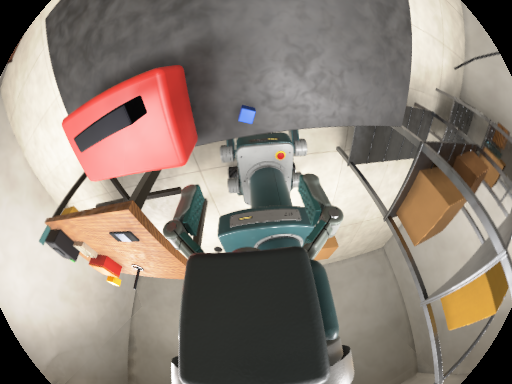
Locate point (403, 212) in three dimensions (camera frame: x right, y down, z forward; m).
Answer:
(0.751, 0.104, 0.627)

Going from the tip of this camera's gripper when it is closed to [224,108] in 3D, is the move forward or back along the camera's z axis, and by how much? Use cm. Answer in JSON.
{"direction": "forward", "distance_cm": 16.3}

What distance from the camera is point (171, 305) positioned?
2.723 meters

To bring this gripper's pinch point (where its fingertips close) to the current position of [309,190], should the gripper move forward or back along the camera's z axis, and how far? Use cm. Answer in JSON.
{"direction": "back", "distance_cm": 1.8}

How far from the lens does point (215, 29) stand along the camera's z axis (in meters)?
0.178

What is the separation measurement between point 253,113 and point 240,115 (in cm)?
2.3

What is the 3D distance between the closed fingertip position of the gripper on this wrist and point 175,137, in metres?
0.164

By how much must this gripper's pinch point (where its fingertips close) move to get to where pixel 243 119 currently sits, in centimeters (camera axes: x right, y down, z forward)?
(-1.7, -12.2, 15.6)

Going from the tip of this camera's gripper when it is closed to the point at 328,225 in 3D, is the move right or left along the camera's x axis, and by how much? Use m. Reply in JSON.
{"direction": "right", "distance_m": 0.042}

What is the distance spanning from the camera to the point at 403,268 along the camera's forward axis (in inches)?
85.37

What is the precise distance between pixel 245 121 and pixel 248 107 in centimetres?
2.7

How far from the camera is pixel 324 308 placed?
0.141ft

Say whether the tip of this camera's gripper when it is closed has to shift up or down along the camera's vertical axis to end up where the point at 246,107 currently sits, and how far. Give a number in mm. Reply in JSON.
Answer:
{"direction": "up", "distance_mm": 144}

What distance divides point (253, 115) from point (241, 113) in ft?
0.069

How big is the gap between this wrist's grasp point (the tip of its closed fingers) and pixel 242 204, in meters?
1.505

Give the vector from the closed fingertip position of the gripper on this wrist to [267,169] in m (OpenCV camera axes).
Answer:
(0.055, -0.095, 0.617)

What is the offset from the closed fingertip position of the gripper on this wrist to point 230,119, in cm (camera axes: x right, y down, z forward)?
(-4.4, -13.4, 17.9)

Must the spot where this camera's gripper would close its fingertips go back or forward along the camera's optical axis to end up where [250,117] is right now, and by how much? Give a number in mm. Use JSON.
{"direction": "forward", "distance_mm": 154}

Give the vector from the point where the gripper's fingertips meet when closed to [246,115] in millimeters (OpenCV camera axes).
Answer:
(-12, -128, 151)

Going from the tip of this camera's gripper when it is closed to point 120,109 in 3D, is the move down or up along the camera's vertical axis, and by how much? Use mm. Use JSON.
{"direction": "up", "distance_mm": 62}
